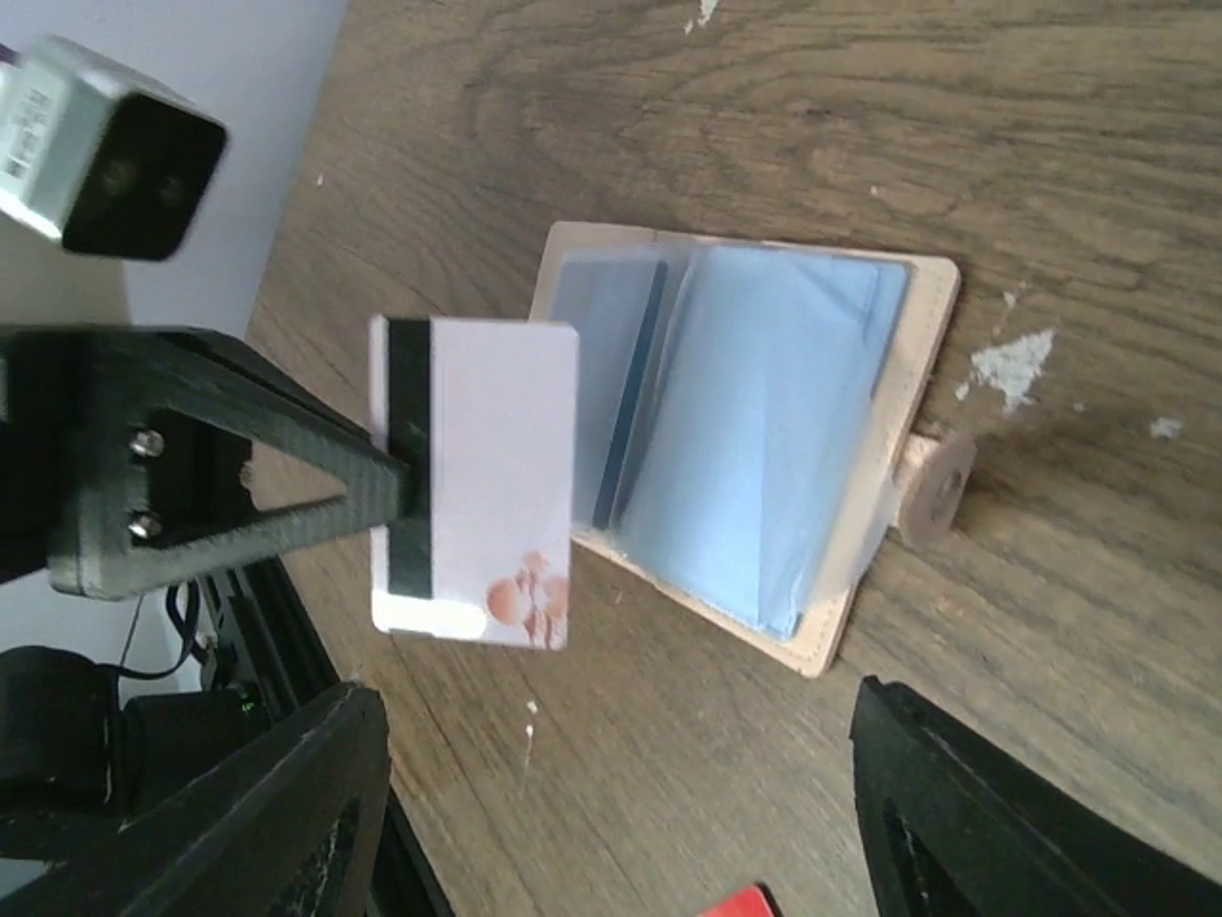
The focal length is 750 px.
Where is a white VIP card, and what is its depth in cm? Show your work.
Location: (472, 400)
Edges: (463, 639), (475, 321)
Apparent size = √((475 - 463)² + (639 - 321)²) = 318 px
Actual size ≈ 8.4 cm
Distance = focal length × actual size / apparent size = 750 × 8.4 / 318 = 19.8 cm
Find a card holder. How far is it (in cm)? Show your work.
Location: (732, 358)
Edges: (647, 568), (743, 246)
Apparent size = √((743 - 647)² + (568 - 246)²) = 336 px
Actual size ≈ 9.7 cm
Distance = focal length × actual size / apparent size = 750 × 9.7 / 336 = 21.7 cm
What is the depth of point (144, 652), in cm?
63.4
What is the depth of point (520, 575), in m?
0.195
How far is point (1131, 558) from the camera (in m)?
0.140
